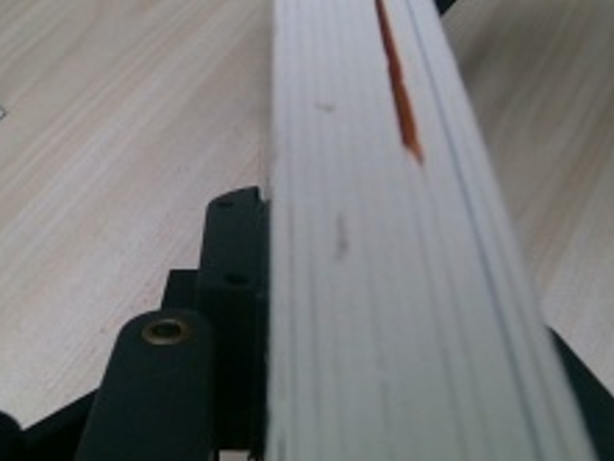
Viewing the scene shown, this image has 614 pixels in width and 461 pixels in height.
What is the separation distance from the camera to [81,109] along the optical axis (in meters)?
0.234

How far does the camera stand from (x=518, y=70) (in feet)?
0.824

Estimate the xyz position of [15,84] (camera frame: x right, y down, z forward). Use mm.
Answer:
(-123, -61, 241)

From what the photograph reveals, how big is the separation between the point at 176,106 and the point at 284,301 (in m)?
0.186

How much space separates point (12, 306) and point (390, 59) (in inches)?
6.02

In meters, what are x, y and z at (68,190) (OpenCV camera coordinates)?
(-0.087, -0.015, 0.212)

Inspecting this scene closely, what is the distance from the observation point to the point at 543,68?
9.96 inches

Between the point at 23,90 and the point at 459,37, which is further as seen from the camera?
the point at 459,37

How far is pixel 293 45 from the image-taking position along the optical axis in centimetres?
9.0

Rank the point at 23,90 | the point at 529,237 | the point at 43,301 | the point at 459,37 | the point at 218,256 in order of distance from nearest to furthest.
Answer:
1. the point at 218,256
2. the point at 43,301
3. the point at 529,237
4. the point at 23,90
5. the point at 459,37

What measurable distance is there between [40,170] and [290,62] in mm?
161

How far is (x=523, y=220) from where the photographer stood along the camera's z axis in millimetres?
212

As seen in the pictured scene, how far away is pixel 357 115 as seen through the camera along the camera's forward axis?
8.2cm

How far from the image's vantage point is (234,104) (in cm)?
23.7

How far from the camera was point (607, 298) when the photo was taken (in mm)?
197

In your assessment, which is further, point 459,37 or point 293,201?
point 459,37

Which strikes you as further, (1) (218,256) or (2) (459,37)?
(2) (459,37)

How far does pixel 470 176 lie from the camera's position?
77 mm

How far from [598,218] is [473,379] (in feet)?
0.575

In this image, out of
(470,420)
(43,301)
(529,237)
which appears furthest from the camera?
(529,237)

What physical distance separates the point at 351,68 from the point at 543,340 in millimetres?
46

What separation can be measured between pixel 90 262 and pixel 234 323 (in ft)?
0.397

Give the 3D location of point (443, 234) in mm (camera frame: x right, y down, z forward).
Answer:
(16, 0, 72)
